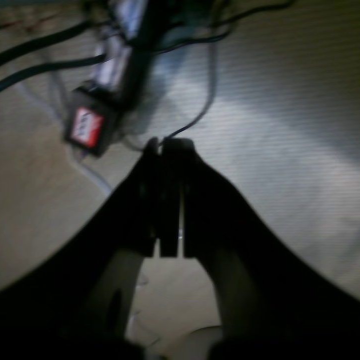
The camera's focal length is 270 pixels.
<question>check: width of the labelled box at 87,127 < 0.2 m?</question>
<answer>Yes.</answer>
<question>Depth reading at the labelled box at 87,127?</question>
<answer>The camera is 0.532 m from the labelled box at 87,127.</answer>
